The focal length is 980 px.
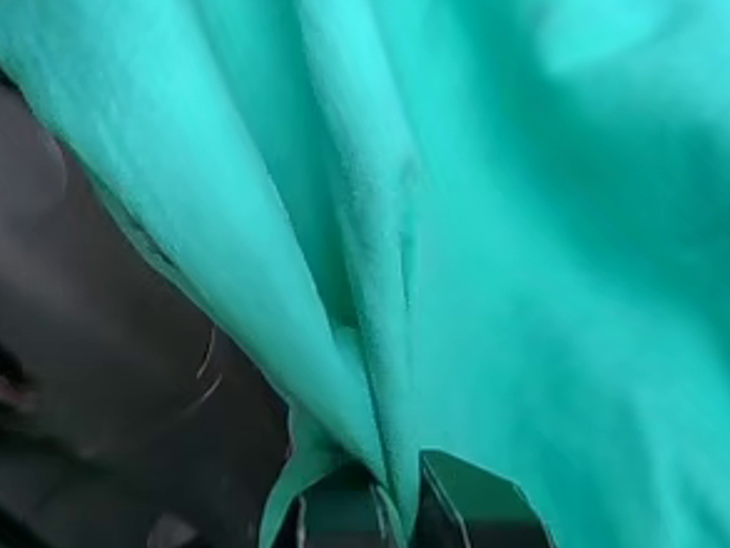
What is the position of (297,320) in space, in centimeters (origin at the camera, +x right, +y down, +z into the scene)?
(-0.6, 0.4, 8.7)

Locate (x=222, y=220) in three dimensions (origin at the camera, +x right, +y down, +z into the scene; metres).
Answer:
(-0.013, -0.005, 0.091)

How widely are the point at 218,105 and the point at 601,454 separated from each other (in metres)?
0.056

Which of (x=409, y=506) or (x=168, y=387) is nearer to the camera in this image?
(x=409, y=506)

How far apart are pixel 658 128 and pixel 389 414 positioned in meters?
0.055

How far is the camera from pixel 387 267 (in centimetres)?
9.1

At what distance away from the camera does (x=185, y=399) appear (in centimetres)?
44.0

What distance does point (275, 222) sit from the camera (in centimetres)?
9.1

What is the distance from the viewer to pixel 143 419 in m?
0.438

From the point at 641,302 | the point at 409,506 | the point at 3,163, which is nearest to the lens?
the point at 409,506

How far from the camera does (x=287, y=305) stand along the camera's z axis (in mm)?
88

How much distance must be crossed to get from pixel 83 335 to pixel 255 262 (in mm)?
327

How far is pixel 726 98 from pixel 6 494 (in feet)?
2.767

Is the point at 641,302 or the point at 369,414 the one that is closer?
the point at 369,414

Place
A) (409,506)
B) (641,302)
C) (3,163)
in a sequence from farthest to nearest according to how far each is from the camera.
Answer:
(3,163)
(641,302)
(409,506)

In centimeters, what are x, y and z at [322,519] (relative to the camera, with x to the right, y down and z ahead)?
(-0.3, 1.9, 7.6)

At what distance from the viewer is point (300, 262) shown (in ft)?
0.295

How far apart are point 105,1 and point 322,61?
0.072ft

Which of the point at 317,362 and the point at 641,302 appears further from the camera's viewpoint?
the point at 641,302

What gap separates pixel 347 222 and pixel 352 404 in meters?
0.018

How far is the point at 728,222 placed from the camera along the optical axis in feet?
0.379

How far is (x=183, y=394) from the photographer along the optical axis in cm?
43.7

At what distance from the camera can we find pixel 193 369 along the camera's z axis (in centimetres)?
43.5
